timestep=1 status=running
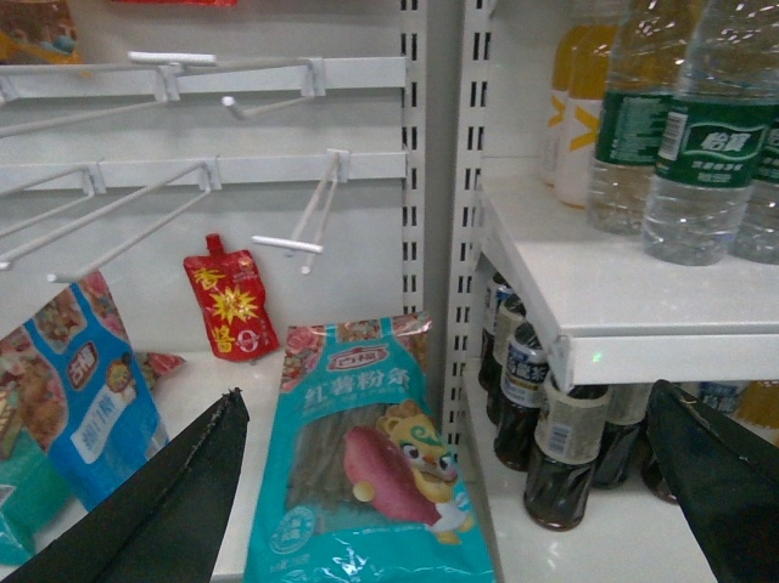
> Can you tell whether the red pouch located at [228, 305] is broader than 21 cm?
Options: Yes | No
No
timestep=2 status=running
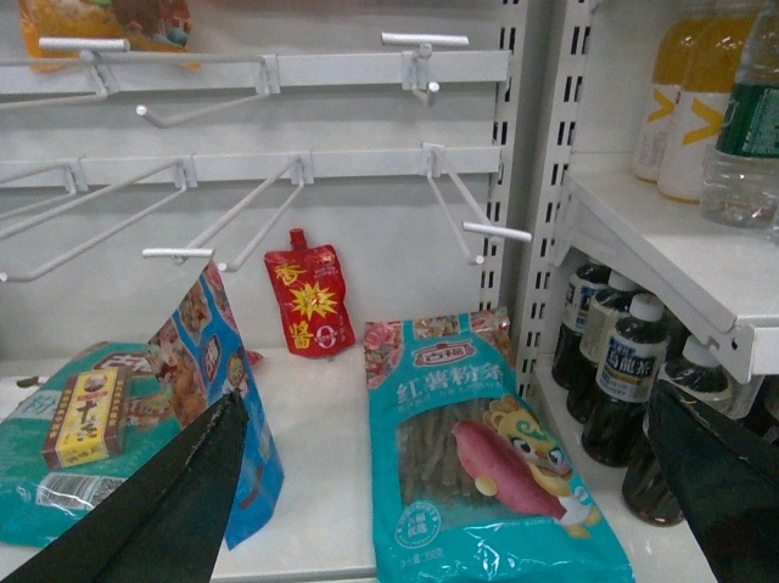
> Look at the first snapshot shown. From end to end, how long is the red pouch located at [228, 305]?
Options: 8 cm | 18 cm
18 cm
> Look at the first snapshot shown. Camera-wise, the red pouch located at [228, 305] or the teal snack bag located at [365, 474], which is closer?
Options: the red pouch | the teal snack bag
the teal snack bag
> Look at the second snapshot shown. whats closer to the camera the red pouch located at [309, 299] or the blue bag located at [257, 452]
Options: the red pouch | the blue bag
the blue bag
